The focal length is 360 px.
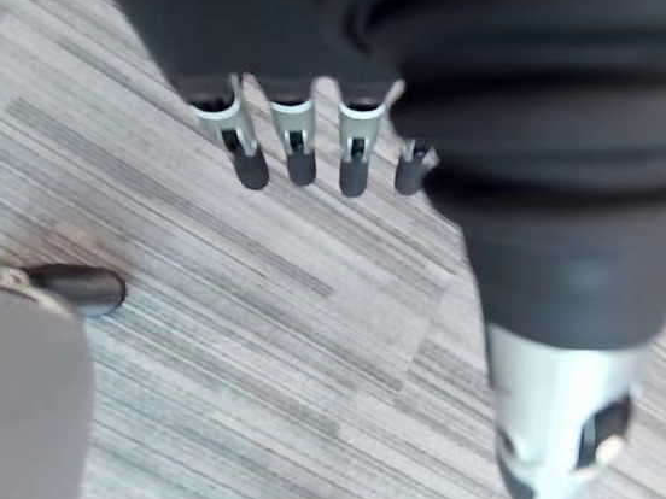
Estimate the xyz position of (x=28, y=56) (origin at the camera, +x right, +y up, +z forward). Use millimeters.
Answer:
(-425, 270, 524)

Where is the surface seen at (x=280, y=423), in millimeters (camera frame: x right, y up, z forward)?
(-78, -262, 554)

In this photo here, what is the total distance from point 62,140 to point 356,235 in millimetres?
441

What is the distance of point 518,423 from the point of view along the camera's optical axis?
101mm

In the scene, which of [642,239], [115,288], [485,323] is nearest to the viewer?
[642,239]

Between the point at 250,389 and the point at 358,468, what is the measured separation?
0.700 feet

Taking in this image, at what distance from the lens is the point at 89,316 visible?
1.637 ft

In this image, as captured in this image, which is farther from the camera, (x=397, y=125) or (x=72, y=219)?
(x=72, y=219)

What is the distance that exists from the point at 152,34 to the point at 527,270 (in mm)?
85

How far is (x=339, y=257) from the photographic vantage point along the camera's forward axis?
59.5cm

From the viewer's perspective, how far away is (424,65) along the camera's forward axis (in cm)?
6.5

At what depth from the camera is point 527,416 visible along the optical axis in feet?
0.319

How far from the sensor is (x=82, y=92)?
533 millimetres

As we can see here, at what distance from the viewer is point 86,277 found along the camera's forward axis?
0.475 meters

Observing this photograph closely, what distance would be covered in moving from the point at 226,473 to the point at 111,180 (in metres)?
0.448

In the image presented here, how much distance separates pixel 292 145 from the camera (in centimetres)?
17.0

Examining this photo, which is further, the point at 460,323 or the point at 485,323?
the point at 460,323

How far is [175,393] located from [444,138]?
22.26 inches

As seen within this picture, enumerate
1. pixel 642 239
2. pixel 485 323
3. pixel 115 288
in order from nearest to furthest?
pixel 642 239 < pixel 485 323 < pixel 115 288

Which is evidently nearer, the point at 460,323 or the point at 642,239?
the point at 642,239

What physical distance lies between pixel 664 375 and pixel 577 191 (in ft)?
3.052

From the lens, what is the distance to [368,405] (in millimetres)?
586

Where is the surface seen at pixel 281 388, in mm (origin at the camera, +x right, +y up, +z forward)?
(-77, -211, 559)
